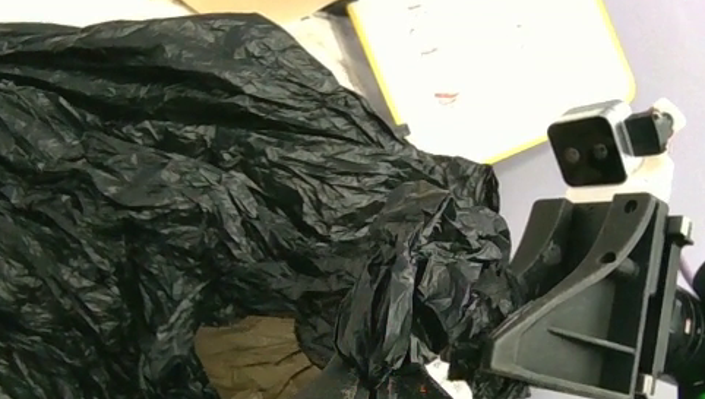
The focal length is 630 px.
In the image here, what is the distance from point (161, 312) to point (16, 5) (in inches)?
11.06

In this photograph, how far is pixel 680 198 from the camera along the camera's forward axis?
2.408 ft

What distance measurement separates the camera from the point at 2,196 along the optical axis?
23.9 centimetres

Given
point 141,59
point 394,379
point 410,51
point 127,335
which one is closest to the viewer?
point 394,379

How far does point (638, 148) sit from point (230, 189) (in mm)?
218

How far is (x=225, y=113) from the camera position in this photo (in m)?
0.250

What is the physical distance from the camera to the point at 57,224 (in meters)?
0.237

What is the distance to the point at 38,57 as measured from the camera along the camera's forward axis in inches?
9.99

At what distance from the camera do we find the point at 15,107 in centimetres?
24.5

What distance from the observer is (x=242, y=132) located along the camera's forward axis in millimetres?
248

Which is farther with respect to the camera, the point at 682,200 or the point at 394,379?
the point at 682,200

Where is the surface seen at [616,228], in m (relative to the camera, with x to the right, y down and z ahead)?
(0.124, 0.014, 0.287)

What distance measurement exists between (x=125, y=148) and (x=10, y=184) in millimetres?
41

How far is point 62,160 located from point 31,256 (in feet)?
0.119

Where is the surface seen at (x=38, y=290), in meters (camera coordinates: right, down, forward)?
(-0.112, 0.033, 0.235)

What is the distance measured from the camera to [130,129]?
9.79 inches

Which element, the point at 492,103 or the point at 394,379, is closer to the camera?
the point at 394,379

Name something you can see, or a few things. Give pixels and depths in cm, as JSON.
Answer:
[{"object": "bag", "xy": [79, 189], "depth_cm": 23.6}]
